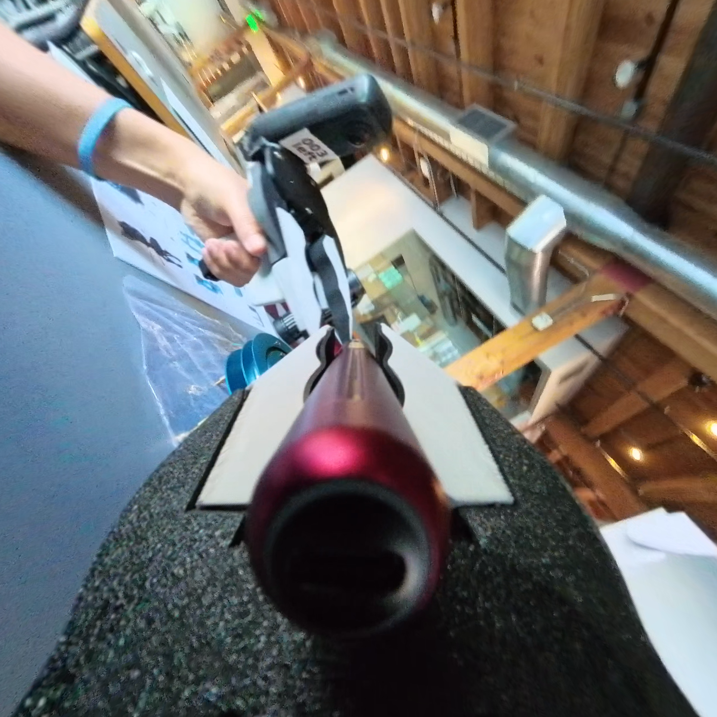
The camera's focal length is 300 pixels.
At what distance from the camera does point <649, 410> appear, in feet? -> 14.3 feet
At what distance from the camera does point <213, 327> appear, in feet? -> 1.2 feet
At what distance from the camera does point <123, 39> appear, in feet? -> 2.7 feet
At what distance from the camera does point <669, 39> appear, in feet? -> 6.4 feet
